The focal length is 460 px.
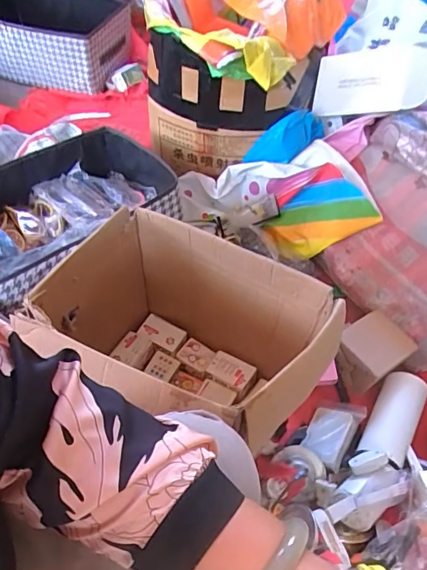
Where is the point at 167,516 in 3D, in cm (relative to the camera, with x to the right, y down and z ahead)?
(-2.9, 14.6, 27.7)

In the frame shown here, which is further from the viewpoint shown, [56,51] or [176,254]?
[56,51]

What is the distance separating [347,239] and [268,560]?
76.9 centimetres

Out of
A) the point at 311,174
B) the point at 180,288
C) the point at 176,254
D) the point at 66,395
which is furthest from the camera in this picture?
the point at 311,174

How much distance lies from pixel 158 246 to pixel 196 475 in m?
0.480

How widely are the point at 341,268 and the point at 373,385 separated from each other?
245mm

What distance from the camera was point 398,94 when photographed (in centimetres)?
98.2

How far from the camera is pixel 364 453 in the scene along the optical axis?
0.772 m

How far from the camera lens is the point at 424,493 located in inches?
27.70

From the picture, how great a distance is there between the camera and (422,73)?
95.5cm

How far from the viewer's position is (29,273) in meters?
0.769

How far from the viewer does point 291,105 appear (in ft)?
3.362

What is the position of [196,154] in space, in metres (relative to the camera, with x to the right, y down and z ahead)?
(-0.040, -0.287, 1.049)

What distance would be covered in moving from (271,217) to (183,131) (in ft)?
0.879

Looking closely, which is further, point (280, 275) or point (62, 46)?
point (62, 46)

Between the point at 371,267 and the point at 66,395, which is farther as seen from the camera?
the point at 371,267

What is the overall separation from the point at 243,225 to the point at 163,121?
0.956ft

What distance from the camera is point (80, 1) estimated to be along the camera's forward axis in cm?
158.5

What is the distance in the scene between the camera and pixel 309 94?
106.0 cm

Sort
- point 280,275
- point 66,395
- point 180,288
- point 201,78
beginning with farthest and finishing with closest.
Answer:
point 201,78 → point 180,288 → point 280,275 → point 66,395

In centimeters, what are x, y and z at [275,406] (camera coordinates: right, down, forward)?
(7.1, 14.1, 52.8)

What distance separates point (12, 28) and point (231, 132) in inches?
36.79

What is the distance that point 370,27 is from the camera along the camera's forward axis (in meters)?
1.289
